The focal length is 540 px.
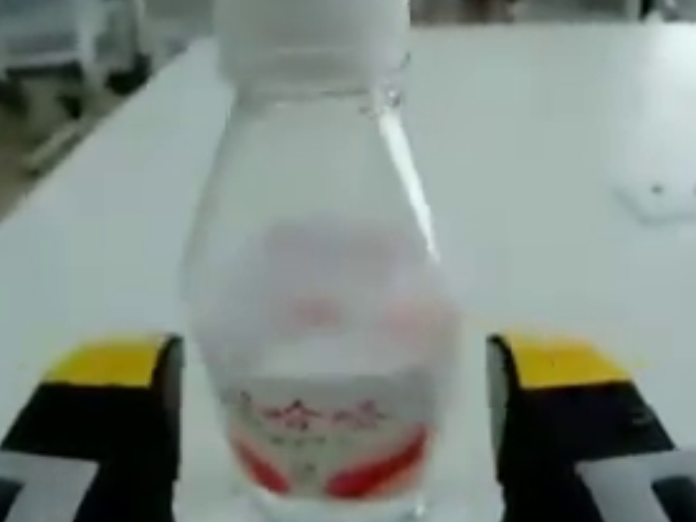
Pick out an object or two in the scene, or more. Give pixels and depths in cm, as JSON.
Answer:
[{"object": "bottle", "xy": [320, 274], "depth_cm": 8.8}]

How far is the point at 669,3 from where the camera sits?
198.4 centimetres

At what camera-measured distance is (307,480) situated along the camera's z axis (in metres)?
0.112

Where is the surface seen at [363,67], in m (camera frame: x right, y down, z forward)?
(0.002, -0.029, 0.076)

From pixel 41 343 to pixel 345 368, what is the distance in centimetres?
21.9

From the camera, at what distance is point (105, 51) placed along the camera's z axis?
74.98 inches

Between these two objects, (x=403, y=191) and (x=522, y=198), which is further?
(x=522, y=198)

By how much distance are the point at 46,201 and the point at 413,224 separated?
37.2 centimetres

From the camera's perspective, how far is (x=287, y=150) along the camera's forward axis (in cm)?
8.2

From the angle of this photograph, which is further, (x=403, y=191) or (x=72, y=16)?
(x=72, y=16)

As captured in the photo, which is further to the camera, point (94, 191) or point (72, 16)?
point (72, 16)

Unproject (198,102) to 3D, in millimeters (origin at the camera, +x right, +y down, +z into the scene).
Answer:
(-162, -166, 544)

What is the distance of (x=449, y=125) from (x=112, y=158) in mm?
298

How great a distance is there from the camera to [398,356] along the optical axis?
0.305 feet

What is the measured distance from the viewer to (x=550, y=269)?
0.926 feet

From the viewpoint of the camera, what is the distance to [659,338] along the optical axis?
228 mm

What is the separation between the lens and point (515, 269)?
287mm

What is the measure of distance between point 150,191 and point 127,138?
124 millimetres
